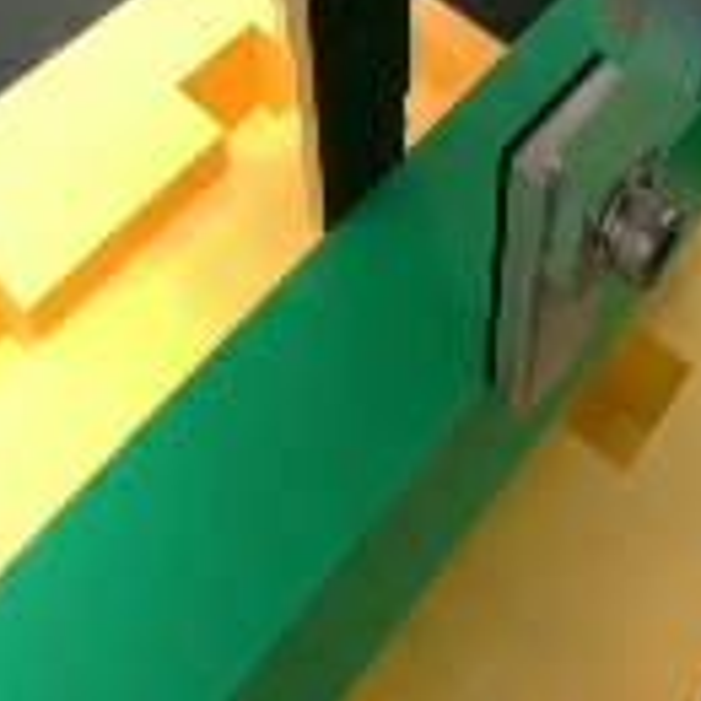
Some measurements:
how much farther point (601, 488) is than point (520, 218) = 8 cm
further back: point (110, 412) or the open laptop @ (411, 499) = Not in this picture
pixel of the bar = (207, 649)
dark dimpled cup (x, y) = Not in view
